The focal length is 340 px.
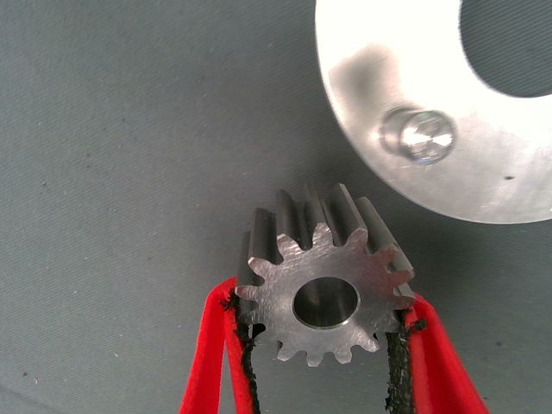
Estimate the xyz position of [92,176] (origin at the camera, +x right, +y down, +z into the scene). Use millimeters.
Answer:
(-71, -13, 126)

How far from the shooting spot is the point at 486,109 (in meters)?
0.108

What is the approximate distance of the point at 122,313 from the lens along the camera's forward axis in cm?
14.3

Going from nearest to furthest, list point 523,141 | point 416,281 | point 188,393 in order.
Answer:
point 188,393, point 523,141, point 416,281

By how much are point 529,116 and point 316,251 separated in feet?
0.296

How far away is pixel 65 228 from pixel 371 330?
12.1cm

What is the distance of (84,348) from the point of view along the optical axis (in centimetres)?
15.0

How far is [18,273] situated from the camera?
139mm

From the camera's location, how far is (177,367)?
0.151m

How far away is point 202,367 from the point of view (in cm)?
6.6

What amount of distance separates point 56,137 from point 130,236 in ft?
0.147

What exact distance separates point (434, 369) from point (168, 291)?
10.5cm

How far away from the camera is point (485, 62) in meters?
0.109

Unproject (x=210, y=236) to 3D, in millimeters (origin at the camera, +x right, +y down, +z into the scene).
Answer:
(-28, 10, 131)

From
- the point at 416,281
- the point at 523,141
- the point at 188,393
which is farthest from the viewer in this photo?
the point at 416,281

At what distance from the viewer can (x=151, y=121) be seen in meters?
0.119

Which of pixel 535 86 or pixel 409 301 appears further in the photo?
pixel 535 86

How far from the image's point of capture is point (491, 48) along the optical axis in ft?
0.354

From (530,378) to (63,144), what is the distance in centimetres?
21.5

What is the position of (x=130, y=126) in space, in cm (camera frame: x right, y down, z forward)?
(-5.4, -3.0, 12.0)

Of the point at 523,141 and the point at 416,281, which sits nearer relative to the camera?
the point at 523,141

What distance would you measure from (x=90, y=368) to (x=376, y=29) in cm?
18.1

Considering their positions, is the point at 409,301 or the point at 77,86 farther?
the point at 77,86
